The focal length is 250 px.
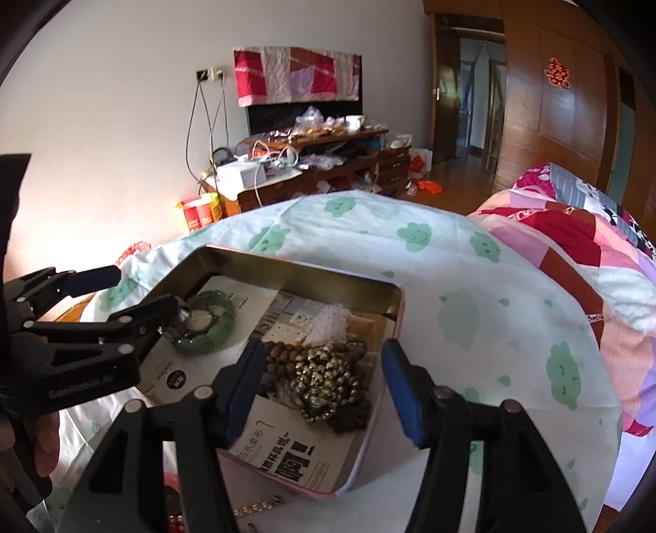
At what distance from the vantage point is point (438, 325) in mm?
197

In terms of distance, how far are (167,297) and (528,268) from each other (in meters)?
0.364

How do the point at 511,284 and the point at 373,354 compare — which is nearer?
the point at 373,354

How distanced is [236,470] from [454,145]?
4038 mm

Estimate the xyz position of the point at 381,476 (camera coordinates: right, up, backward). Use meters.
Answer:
(0.036, -0.118, -0.113)

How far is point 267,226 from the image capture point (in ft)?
1.055

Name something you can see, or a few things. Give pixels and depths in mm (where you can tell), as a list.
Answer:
- gold chain [258, 506]
- shiny metallic bead bracelet [328, 379]
- tin [295, 268]: 205 mm

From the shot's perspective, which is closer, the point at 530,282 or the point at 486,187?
the point at 530,282

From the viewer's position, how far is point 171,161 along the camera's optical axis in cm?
107.1

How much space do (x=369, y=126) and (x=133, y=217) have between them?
1543mm

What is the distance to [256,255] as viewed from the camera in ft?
0.697

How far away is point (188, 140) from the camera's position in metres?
1.064

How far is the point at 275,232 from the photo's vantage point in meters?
0.312

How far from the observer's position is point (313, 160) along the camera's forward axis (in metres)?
1.229

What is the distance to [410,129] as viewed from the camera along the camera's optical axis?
214.9 cm

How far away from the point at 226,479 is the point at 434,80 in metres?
3.269

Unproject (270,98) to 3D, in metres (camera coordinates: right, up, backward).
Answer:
(-0.270, 0.976, -1.077)
